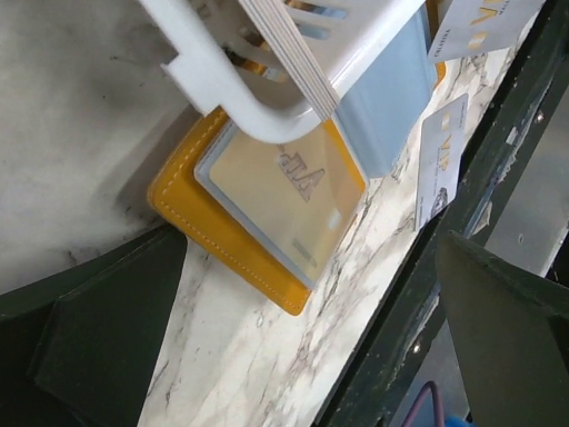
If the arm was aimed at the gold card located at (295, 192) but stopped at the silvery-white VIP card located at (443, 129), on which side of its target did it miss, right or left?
Right.
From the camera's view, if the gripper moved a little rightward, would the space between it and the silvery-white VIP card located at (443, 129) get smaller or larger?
Smaller.
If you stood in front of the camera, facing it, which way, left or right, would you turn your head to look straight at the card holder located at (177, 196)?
Right.
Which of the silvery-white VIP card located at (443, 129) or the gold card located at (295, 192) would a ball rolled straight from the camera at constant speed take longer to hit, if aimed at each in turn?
The silvery-white VIP card.
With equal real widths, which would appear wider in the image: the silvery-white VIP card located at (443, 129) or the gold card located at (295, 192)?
The gold card.
